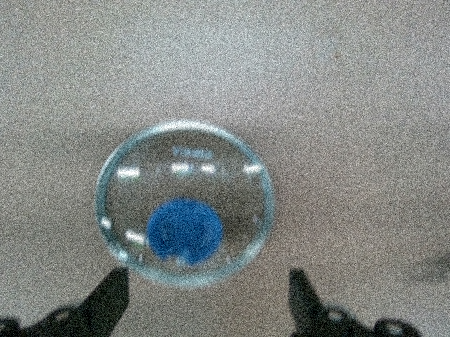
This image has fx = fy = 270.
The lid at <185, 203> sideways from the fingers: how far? 0.02 m to the left to line up with the lid at <185, 203>.
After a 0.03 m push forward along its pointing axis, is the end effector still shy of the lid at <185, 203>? Yes.
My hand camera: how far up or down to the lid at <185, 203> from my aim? 0.03 m up relative to the gripper axis.
